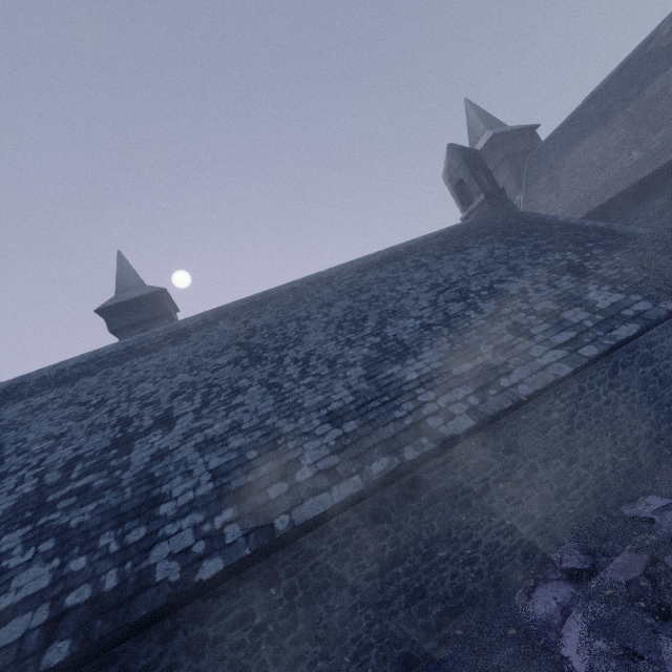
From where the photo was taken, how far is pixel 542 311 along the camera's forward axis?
9039mm

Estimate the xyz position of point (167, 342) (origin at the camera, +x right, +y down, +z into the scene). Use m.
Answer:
(-5.67, 0.23, 11.31)

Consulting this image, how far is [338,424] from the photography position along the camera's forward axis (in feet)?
22.6

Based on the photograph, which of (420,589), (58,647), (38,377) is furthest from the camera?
(38,377)

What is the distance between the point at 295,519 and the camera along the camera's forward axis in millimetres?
5395

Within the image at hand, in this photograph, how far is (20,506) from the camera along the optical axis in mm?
6543

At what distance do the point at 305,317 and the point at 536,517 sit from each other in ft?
25.4

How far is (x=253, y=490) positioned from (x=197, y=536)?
1053 mm

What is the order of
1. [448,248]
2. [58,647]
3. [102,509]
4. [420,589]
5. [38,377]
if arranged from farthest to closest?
[448,248] > [38,377] > [102,509] > [420,589] > [58,647]

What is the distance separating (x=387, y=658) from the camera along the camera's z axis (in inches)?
207

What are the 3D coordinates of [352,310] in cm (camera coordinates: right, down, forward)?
(52, -82, 1073)

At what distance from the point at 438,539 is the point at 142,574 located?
15.7 ft

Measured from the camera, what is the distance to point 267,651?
16.3 feet

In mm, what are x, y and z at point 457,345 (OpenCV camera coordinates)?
(3028, 249, 8391)

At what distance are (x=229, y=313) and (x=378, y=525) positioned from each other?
29.5ft

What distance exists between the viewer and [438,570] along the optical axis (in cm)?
575

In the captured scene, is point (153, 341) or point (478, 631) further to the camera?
point (153, 341)

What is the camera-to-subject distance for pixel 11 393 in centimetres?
1023

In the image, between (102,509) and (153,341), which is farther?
(153,341)

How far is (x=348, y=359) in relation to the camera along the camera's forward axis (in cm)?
861

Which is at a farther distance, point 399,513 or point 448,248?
point 448,248

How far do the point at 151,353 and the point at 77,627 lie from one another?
7.55 metres

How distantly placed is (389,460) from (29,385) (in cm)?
1132
